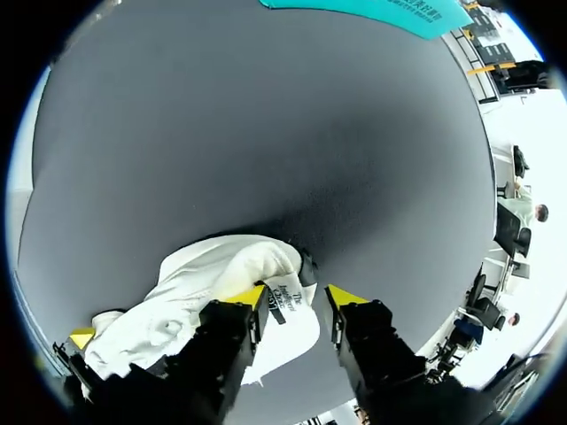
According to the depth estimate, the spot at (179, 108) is 11cm from the camera.
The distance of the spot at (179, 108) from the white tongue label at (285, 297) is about 17cm.
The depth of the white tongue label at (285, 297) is 12cm.
